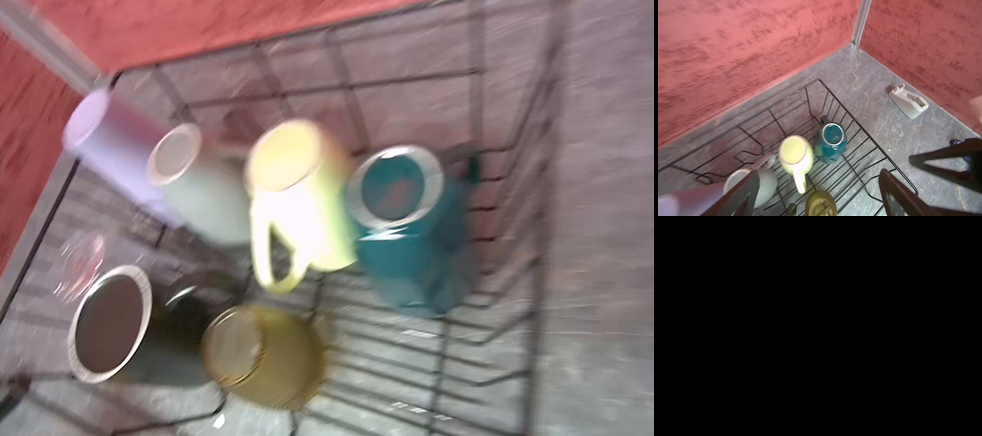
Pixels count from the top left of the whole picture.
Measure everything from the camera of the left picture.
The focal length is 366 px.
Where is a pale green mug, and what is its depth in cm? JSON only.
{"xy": [297, 193], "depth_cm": 24.0}
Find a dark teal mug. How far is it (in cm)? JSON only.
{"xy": [405, 223], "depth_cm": 18.8}
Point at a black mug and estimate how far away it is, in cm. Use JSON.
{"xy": [111, 324], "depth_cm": 27.2}
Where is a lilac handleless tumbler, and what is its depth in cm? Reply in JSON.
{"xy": [111, 143], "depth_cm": 33.2}
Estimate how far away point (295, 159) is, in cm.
24.5
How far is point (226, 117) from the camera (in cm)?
50.5
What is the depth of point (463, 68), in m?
0.374
